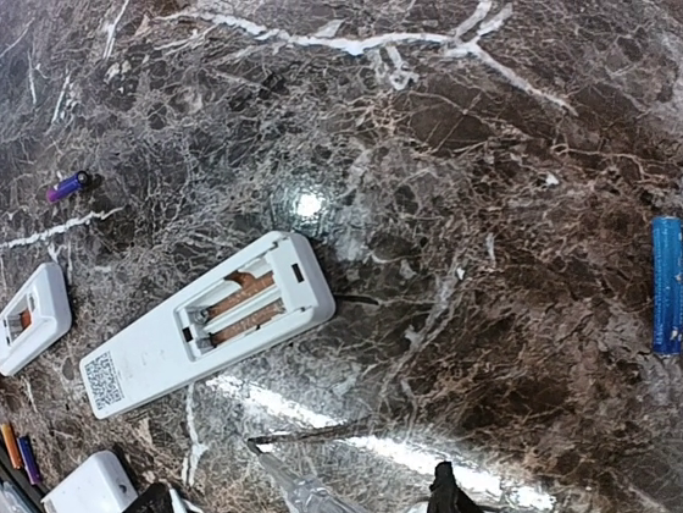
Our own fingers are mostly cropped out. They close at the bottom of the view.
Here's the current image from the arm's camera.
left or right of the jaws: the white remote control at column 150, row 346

Left, judging by the image.

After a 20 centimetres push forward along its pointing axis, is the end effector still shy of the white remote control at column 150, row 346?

No.

